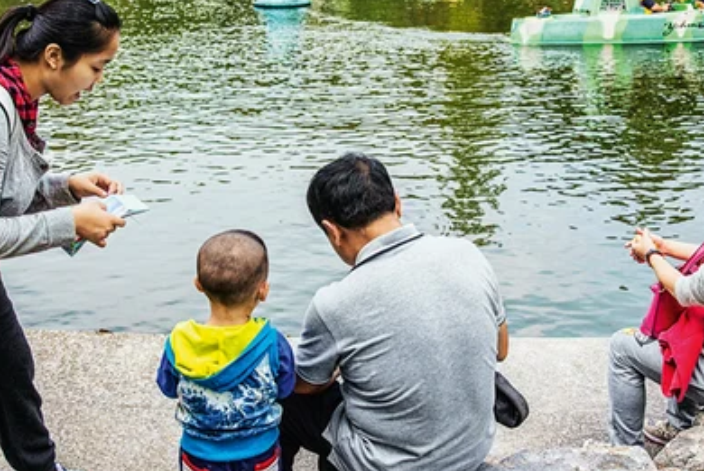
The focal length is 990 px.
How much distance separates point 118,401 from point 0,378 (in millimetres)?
1070

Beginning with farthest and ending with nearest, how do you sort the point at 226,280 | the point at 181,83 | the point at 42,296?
the point at 181,83, the point at 42,296, the point at 226,280

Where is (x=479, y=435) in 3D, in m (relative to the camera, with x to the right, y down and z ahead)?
(0.33, 0.52, 2.66)

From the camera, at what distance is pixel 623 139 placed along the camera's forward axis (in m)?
10.5

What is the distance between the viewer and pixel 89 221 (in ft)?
8.30

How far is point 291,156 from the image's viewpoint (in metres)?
10.0

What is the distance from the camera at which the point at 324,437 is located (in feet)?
9.16

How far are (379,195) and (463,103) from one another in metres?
9.61

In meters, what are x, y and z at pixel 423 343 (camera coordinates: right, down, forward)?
(0.18, 0.27, 2.50)

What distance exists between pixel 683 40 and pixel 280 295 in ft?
33.1

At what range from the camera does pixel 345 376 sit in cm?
261

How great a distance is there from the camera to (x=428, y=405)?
101 inches

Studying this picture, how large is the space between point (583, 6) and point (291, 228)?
8.85 m

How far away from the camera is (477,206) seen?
28.2ft

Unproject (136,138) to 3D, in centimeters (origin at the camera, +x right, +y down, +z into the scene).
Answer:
(-237, -107, 1073)

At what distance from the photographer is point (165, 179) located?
30.9 ft

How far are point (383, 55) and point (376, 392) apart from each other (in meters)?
12.6

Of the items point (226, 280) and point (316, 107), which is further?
point (316, 107)

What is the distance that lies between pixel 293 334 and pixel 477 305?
3880mm

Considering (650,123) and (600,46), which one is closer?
(650,123)

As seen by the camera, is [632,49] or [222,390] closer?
[222,390]

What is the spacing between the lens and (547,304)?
6911mm

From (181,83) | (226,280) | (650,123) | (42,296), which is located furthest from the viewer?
(181,83)
